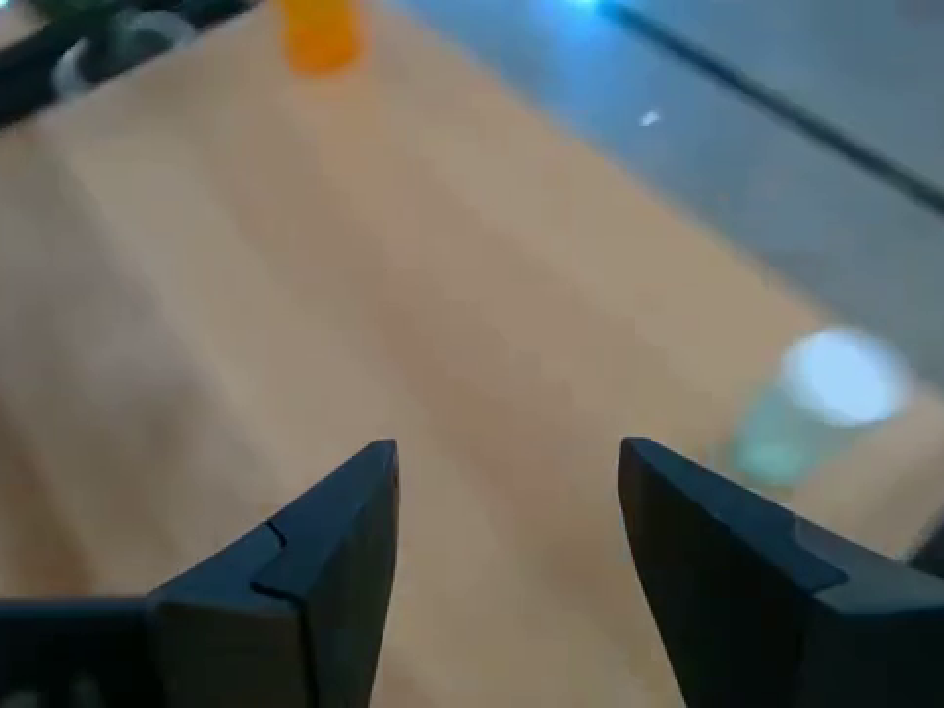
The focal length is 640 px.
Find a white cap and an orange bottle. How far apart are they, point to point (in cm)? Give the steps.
White cap: at (842, 376), depth ≈ 16.0 cm
Orange bottle: at (335, 30), depth ≈ 31.4 cm
Gap across the image ≈ 22.9 cm
Depth gap = 31.4 - 16.0 = 15.4 cm
Straight-line distance = sqrt(gap across the image^2 + depth gap^2) = sqrt(22.9^2 + 15.4^2) = 27.6 cm
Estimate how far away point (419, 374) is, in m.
0.238
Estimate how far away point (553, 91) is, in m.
1.807
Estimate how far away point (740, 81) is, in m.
1.793
